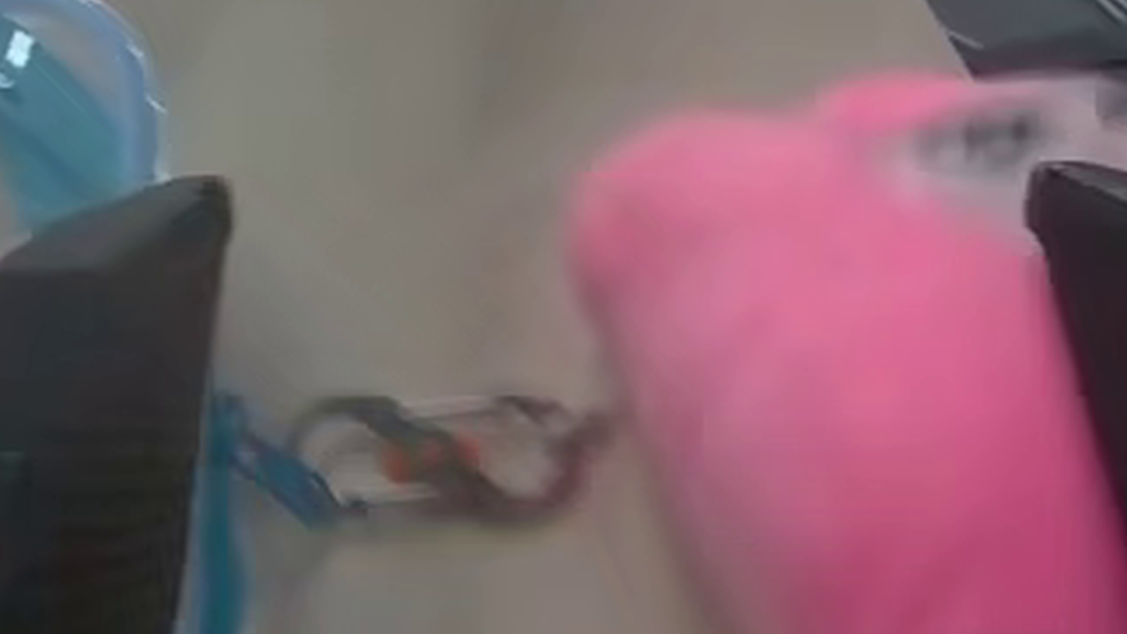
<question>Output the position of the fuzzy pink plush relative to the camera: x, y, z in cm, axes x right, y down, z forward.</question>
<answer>(2.7, 1.3, 11.1)</answer>
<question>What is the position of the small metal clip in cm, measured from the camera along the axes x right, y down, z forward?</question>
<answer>(0.3, 3.5, 14.5)</answer>
